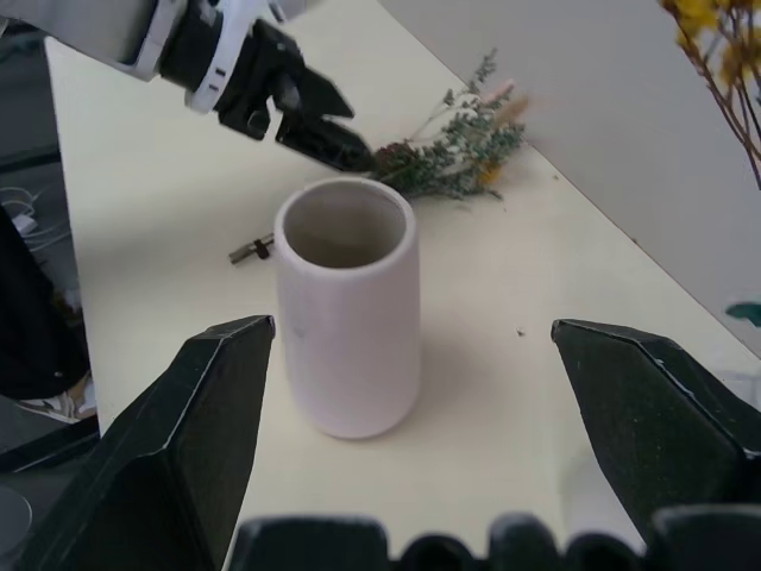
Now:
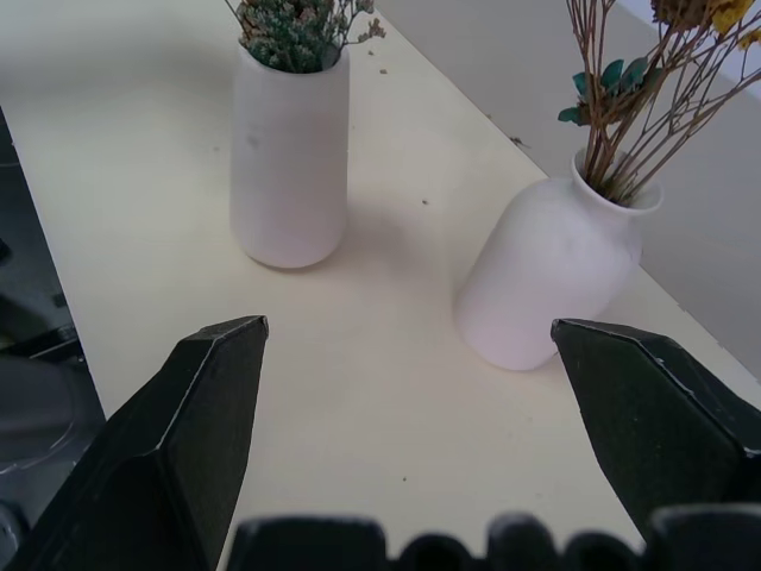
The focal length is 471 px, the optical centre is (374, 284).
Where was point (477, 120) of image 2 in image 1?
[581, 208]
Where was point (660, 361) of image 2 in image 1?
on the gripper
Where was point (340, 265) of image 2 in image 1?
[415, 430]
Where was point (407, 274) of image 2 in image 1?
[497, 439]
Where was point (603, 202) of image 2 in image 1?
out of view
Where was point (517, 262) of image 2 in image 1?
hidden
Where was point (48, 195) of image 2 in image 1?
[98, 346]
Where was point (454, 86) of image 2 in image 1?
[552, 164]
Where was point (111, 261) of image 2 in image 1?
hidden
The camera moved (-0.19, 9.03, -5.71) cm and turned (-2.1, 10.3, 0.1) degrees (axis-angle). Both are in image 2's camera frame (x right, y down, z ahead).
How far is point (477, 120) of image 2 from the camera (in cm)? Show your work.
Match in image 1: (581, 208)
Lens distortion: small
Without the rotation = (581, 208) rotated by (2.1, -10.3, -0.1) degrees = (487, 195)
Shift in y = 195 - 120 = 75 px
Pixels from centre = 195 - 284 = -89 px
Depth = (focal length * move down - pixels from centre * move ahead) / shift = (471 * 9.03 - (-89) * (-5.71)) / 75 = (4253.13 - 508.19) / 75 = 3744.94 / 75 = 49.9 cm
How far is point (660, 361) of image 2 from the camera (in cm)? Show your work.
Match in image 1: it moves with the camera, so can't triangulate
Depth: about 7.2 cm
